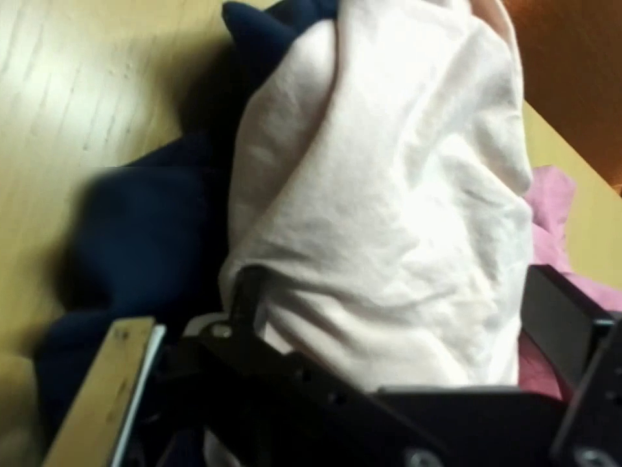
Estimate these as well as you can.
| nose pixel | No nose in view |
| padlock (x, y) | Not found |
| the point at (214, 170) camera distance (centimetres) | 19 |
| sensor-to-navy cloth @ (143, 233) distance (centimetres) | 17 |
| 3D distance between the point at (451, 168) and the point at (96, 167) (centimetres) | 14 |
| pink cloth (x, y) | (552, 201) |
